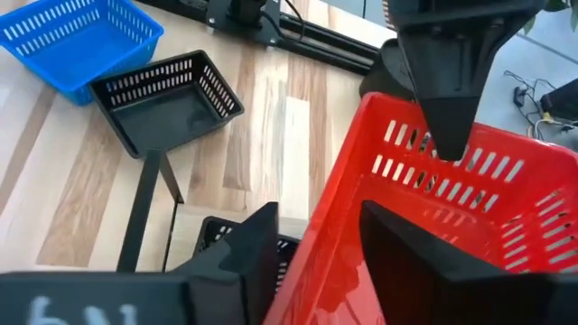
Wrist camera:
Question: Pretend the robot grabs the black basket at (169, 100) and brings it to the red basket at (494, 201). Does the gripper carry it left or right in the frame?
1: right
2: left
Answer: 1

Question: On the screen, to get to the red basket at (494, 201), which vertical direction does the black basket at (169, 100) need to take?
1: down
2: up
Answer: 1

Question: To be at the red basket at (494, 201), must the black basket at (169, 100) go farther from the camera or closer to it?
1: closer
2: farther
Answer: 1

